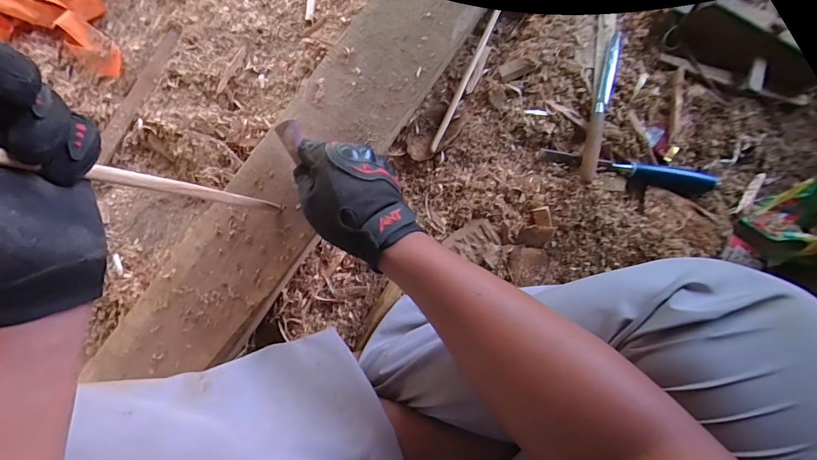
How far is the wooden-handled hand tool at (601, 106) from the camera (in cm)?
52.8
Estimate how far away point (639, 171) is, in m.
0.51
